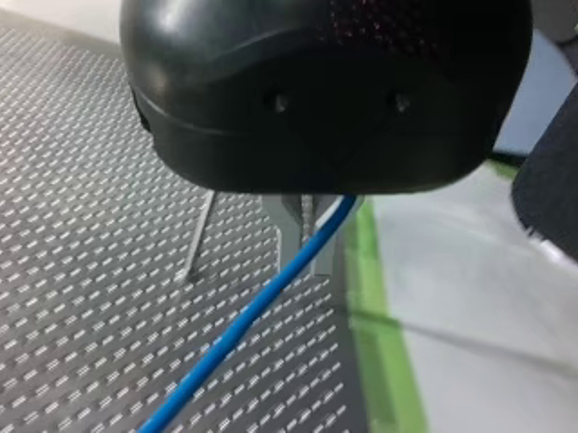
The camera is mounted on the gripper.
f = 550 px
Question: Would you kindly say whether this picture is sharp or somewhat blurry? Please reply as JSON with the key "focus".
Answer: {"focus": "somewhat blurry"}

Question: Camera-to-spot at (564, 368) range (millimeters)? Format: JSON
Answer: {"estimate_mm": 552}

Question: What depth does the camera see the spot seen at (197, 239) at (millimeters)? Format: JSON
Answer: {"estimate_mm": 449}

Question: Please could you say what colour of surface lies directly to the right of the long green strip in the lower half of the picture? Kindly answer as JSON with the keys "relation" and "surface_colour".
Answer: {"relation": "right of the green strip", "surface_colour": "white"}

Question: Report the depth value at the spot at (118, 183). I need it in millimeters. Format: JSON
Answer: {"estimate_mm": 542}

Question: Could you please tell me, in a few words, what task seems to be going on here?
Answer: Unclear from this view

